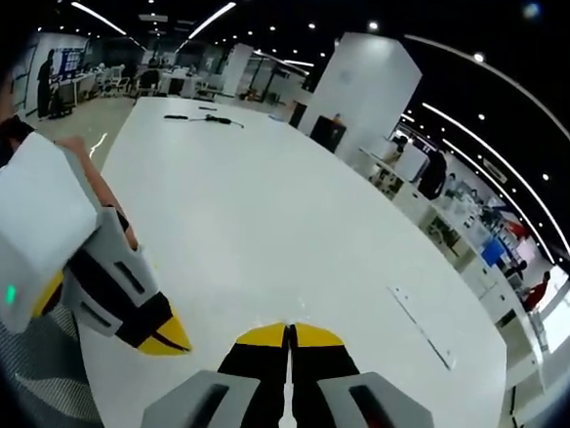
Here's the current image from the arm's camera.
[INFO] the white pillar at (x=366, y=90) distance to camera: 1.989 m
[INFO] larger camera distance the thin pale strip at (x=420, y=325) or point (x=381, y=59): point (x=381, y=59)
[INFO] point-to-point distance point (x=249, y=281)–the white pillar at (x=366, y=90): 2.523 m
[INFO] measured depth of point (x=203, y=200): 0.413 m
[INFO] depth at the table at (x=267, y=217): 0.457 m
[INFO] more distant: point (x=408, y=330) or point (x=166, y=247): point (x=408, y=330)
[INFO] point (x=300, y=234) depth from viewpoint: 0.456 m
